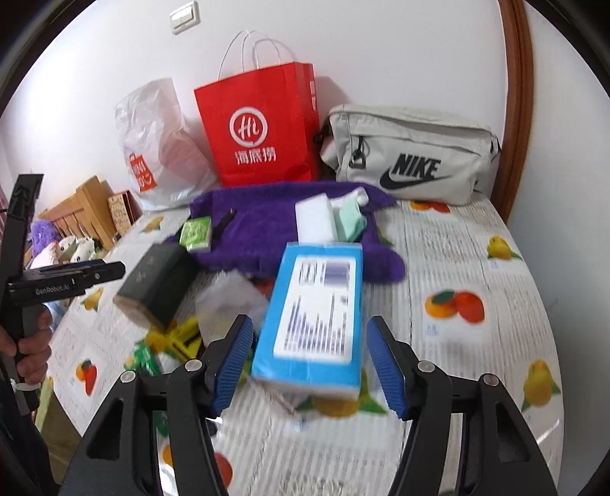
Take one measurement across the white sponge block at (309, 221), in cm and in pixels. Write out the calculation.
Actual span ≈ 5.2 cm
Opposite edges: (296, 224), (333, 216)
Span in pixels = √((333 − 296)² + (224 − 216)²) = 38 px
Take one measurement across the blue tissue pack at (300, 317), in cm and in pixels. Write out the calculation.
Actual span ≈ 8.6 cm
Opposite edges: (265, 316), (361, 321)
Span in pixels = √((361 − 265)² + (321 − 316)²) = 96 px
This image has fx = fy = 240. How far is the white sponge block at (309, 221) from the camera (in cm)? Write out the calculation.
Depth = focal length × actual span ÷ span in pixels = 240 × 5.2 ÷ 38 = 32.8 cm
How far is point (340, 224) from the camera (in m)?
0.32
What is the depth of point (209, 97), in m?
0.36
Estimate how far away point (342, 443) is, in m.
0.16
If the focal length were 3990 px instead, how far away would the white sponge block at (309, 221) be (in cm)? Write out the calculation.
Depth = focal length × actual span ÷ span in pixels = 3990 × 5.2 ÷ 38 = 546.0 cm
